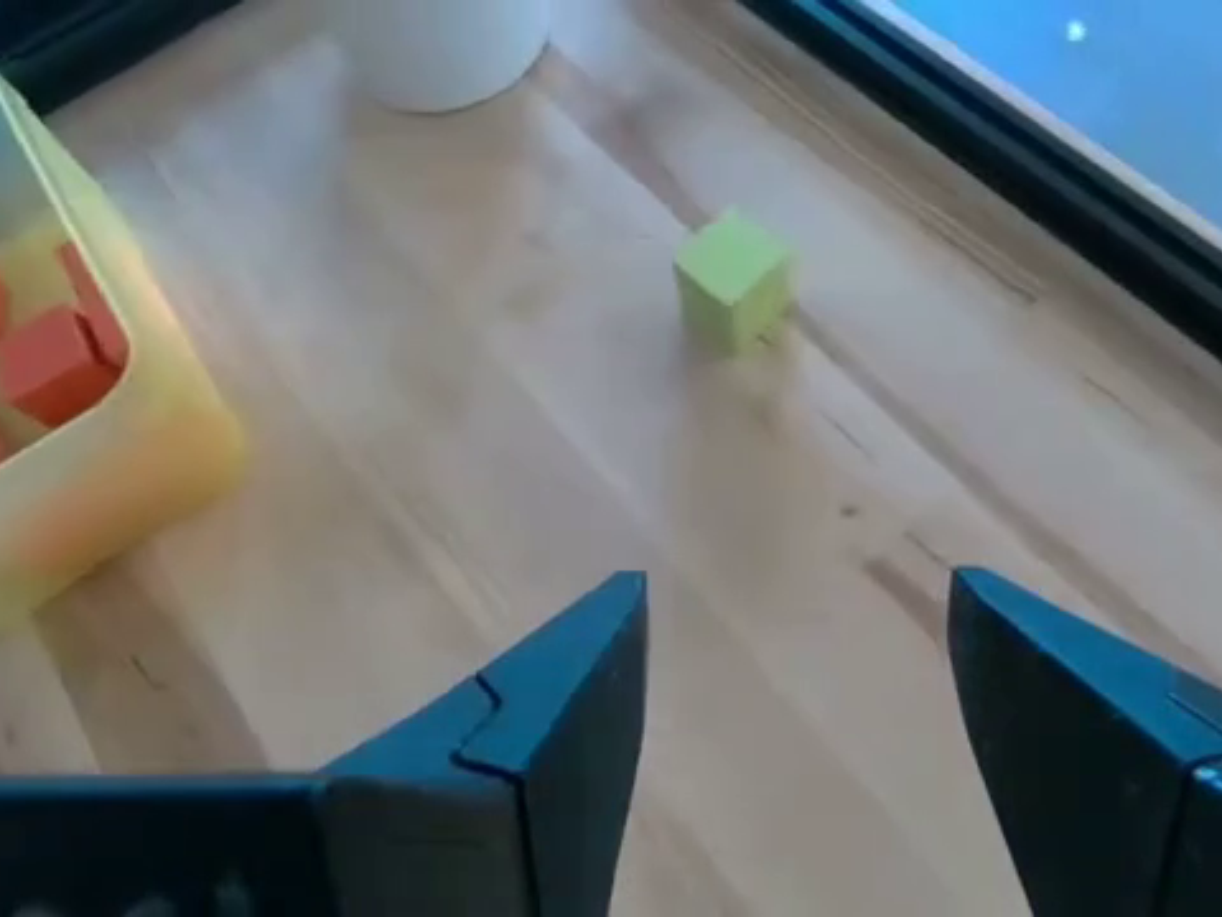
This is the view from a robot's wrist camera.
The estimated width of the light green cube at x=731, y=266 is 4.4 cm.
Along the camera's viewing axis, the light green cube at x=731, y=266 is 27.7 cm out.
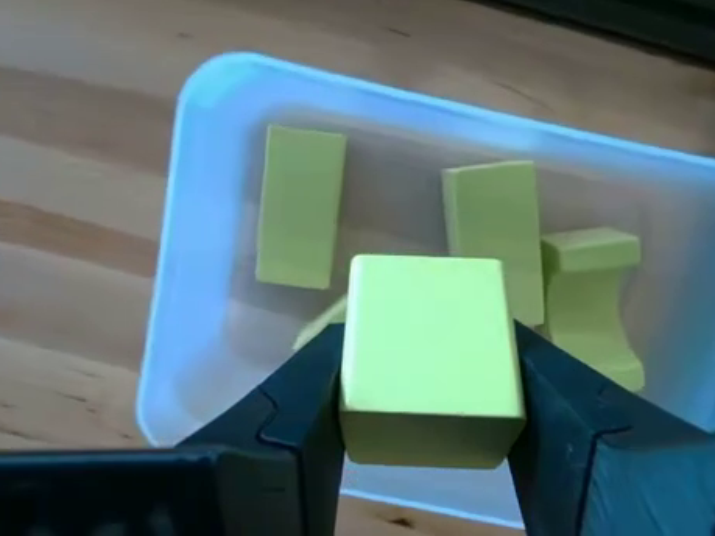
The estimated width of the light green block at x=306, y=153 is 2.9 cm.
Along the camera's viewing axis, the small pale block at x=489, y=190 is 18.5 cm out.
